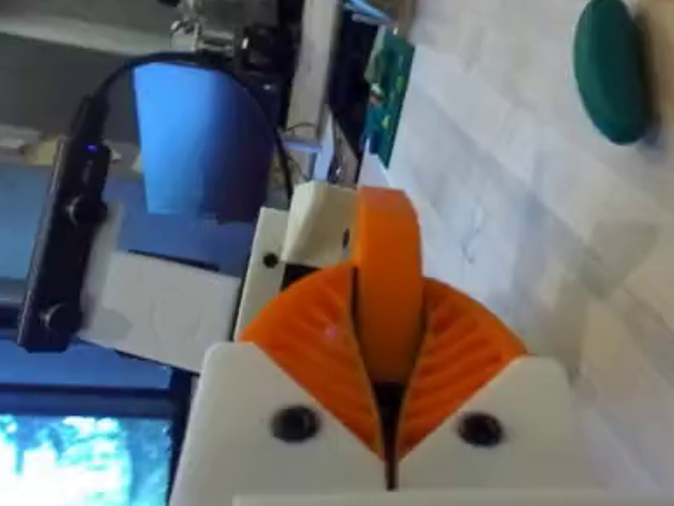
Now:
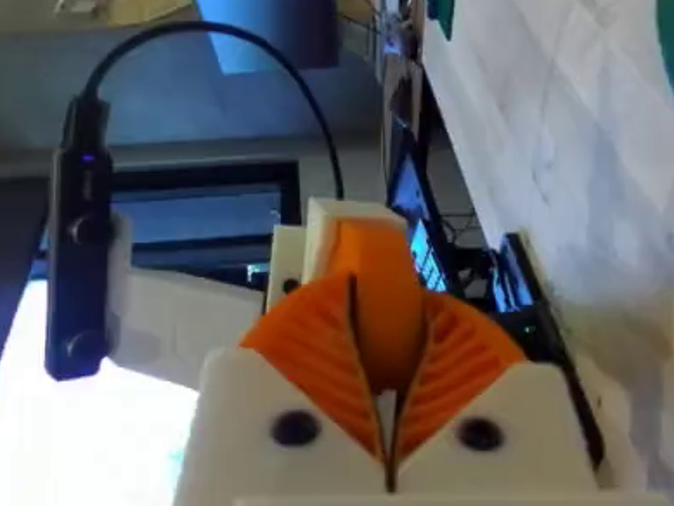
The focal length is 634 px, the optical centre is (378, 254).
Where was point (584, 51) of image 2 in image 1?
[512, 134]
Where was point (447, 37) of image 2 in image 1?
[385, 164]
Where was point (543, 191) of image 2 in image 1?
[470, 256]
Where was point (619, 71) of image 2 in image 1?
[540, 139]
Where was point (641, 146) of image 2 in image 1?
[557, 185]
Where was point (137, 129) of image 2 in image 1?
hidden
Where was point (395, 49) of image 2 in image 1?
hidden
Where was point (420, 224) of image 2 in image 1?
hidden
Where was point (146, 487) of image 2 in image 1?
out of view
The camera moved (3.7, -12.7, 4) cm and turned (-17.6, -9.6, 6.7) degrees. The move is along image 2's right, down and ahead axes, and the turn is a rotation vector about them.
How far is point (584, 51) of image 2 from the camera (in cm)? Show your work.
Same point in image 1: (512, 134)
Lens distortion: small
Corrected for the turn = (512, 134) rotated by (17.6, 9.6, -6.7) degrees = (623, -127)
Parallax in y = -127 - 51 = -178 px
Pixels from centre = -127 - 254 = -381 px
Depth = (focal length * move down - pixels from centre * move ahead) / parallax = (634 * (-12.7) - (-381) * 4) / (-178) = (-8051.8 - (-1524)) / (-178) = -6527.8 / (-178) = 36.7 cm
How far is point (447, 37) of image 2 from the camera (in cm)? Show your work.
Same point in image 1: (385, 164)
Lens distortion: small
Corrected for the turn = (385, 164) rotated by (17.6, 9.6, -6.7) degrees = (475, -61)
Parallax in y = -61 - 37 = -98 px
Pixels from centre = -61 - 254 = -315 px
Depth = (focal length * move down - pixels from centre * move ahead) / parallax = (634 * (-12.7) - (-315) * 4) / (-98) = (-8051.8 - (-1260)) / (-98) = -6791.8 / (-98) = 69.3 cm
